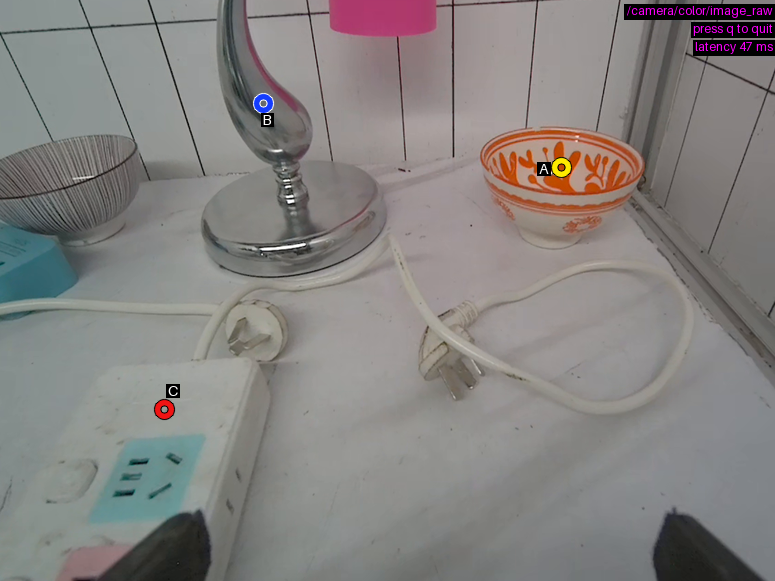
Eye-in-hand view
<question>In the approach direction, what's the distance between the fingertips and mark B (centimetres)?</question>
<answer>27.3 cm</answer>
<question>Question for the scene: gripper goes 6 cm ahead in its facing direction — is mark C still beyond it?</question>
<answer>yes</answer>
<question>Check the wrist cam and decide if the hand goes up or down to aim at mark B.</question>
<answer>up</answer>
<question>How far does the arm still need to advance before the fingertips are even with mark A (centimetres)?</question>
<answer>30.7 cm</answer>
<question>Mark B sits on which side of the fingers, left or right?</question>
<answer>left</answer>
